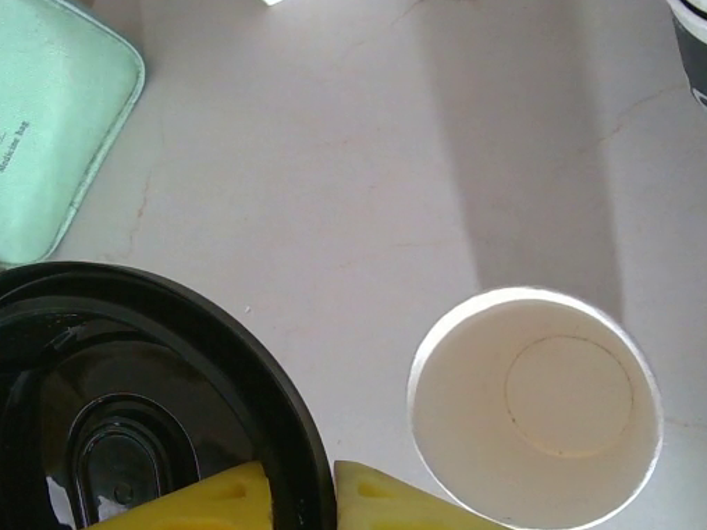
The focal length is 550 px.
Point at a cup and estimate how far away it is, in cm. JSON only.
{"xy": [536, 408], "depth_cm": 29.1}
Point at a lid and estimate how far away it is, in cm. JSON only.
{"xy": [64, 420], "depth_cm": 11.2}
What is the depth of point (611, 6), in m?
0.295
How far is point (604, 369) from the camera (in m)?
0.277
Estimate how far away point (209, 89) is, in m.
0.473
